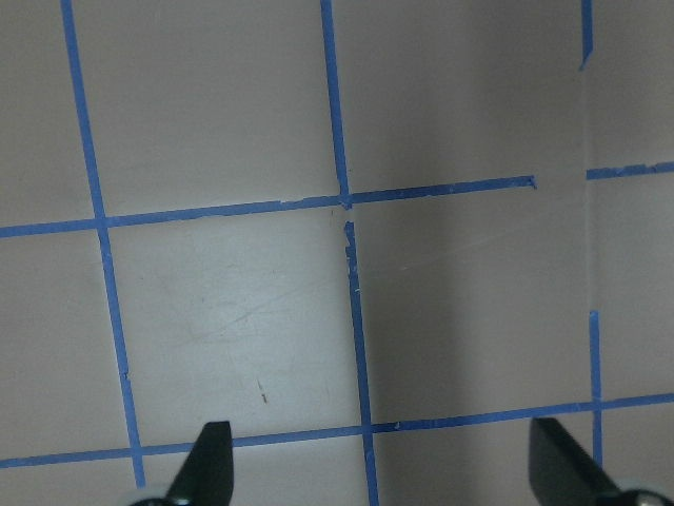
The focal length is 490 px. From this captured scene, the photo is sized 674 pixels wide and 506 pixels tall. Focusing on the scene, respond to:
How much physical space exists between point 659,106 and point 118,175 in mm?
523

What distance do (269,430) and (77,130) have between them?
1.146 feet

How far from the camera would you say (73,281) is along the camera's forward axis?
480mm

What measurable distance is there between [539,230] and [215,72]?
347 millimetres

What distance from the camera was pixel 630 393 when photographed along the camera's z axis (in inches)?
19.88

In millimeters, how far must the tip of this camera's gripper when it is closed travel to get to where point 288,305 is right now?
333

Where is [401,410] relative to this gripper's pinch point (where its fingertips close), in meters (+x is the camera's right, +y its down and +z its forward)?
(0.051, 0.103, 0.343)

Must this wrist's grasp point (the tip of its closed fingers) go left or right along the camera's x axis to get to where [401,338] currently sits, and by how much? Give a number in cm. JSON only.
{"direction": "right", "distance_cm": 5.0}

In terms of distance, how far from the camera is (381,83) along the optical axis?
461 mm

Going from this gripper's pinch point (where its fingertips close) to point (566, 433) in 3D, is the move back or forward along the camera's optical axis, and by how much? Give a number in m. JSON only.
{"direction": "back", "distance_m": 0.029}

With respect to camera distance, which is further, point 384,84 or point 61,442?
point 61,442

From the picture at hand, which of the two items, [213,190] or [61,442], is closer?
[213,190]

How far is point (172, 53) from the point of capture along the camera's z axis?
17.85 inches

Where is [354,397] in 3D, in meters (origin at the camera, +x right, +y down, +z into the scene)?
(0.015, 0.147, 0.501)

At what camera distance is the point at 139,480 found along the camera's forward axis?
508 mm

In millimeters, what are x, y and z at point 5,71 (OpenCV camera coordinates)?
(-311, -171, 452)

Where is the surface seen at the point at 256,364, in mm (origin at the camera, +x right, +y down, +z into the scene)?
(-84, 111, 495)

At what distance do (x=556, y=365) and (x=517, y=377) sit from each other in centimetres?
4.2

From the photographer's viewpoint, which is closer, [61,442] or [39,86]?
[39,86]

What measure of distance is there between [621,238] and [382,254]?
23.7 cm

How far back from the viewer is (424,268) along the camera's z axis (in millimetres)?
485

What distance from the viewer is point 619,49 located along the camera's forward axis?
46.0cm

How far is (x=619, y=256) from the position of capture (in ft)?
1.59

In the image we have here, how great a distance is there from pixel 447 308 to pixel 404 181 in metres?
0.13

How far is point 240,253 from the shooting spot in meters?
0.48
